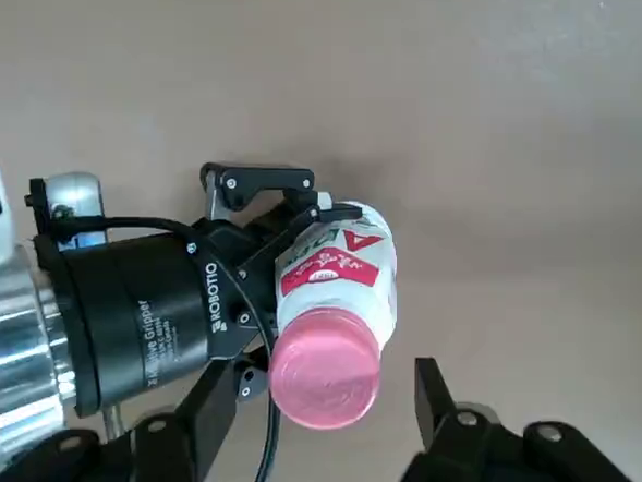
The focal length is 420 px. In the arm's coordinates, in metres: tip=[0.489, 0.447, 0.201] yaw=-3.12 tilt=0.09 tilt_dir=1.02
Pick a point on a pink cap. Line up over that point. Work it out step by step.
Pink cap: pixel (325, 366)
Spot straight below the gripper: (327, 369)
Offset right in the picture: about 0.000 m
Offset up in the picture: about 0.005 m
Picture right, in the arm's axes = (cos(yaw), sin(yaw)) = (cos(-3.12), sin(-3.12)) = (-1.000, -0.022)
Picture up, in the arm's axes = (-sin(yaw), cos(yaw)) = (0.022, -1.000)
Move = offset right * picture right + offset up * picture up = 0.000 * (-1.000, -0.022) + 0.005 * (0.022, -1.000) = (0.000, -0.005) m
Target = tip + move = (0.489, 0.447) + (0.000, -0.005) = (0.489, 0.442) m
Distance to move = sqrt(0.000^2 + (-0.005)^2) = 0.005 m
Lined up before moving (within 0.02 m)? 0.005 < 0.02, so yes
